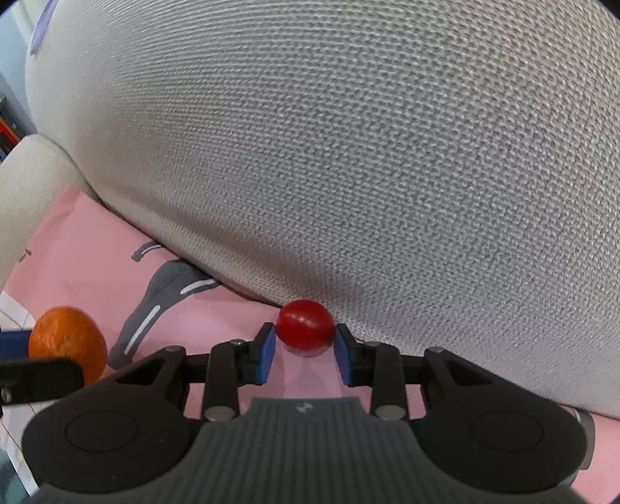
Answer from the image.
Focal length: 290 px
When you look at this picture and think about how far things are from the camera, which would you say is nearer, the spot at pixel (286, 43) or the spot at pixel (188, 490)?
spot at pixel (188, 490)
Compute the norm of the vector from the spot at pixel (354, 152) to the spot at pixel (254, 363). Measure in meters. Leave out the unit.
0.07
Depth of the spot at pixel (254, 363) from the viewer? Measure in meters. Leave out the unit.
0.09
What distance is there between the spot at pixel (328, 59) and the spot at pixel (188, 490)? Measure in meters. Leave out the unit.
0.10
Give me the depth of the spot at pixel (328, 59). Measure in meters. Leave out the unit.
0.07
